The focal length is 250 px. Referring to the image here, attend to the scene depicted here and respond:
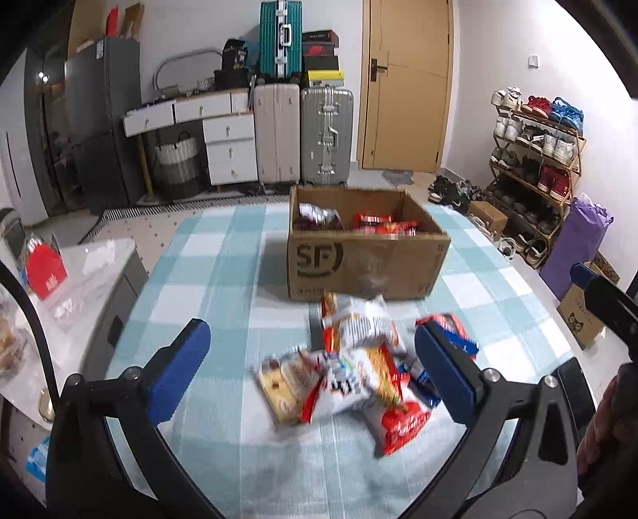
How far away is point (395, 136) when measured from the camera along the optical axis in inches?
90.16

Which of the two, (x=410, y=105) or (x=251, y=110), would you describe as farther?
(x=410, y=105)

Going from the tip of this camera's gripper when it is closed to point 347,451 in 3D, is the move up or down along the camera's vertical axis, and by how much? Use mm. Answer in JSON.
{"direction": "down", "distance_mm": 152}

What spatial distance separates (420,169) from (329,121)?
1.500 metres

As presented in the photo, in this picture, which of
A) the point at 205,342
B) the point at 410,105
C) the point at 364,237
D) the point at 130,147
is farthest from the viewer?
the point at 410,105

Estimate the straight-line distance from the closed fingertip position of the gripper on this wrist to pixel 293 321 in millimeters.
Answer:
182

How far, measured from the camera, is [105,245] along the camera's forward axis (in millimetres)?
567

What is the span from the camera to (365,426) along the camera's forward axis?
190 millimetres

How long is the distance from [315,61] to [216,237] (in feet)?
5.549

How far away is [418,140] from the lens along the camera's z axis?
230.5 cm

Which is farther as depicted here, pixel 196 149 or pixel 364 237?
pixel 196 149

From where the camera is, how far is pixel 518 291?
342 mm

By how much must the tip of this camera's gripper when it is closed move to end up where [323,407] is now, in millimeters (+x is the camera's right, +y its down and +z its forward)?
(8, 99, 48)

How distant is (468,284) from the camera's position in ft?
1.185

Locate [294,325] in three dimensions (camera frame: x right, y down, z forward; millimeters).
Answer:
(-25, 93, 298)

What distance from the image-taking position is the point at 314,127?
1.514 m

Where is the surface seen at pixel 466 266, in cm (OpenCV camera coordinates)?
(29.1, 3.0, 40.1)

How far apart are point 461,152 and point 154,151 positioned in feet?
10.244

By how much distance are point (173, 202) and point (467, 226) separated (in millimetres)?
1933

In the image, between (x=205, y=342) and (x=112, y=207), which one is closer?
(x=205, y=342)

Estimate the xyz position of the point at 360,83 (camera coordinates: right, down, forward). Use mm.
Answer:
(451, -1646, 1949)

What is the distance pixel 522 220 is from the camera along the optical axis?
1.414m

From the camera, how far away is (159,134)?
1449 mm

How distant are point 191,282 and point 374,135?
2443 mm

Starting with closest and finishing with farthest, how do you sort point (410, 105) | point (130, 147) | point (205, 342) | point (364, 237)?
point (205, 342), point (364, 237), point (130, 147), point (410, 105)

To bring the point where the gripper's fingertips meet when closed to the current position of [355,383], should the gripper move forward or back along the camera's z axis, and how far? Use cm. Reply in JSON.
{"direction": "forward", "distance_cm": 6.0}

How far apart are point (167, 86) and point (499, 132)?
294.6 centimetres
